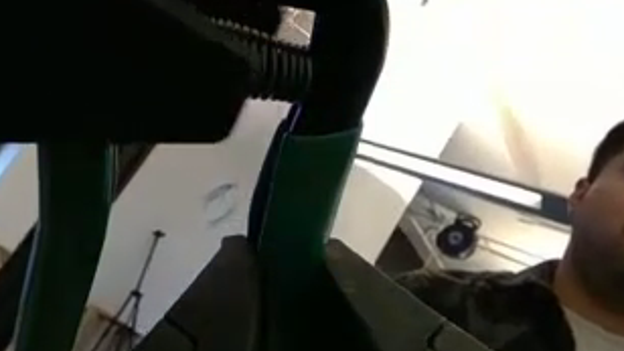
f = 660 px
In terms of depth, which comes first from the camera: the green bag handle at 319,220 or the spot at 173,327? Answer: The spot at 173,327.
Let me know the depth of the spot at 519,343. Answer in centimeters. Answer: ~77.8 cm.
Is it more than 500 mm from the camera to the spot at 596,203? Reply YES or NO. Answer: YES.
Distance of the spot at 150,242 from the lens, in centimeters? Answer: ~352.8 cm.
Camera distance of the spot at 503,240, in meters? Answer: ~4.379 m.
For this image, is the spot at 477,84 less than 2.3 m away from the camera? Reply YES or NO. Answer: NO.
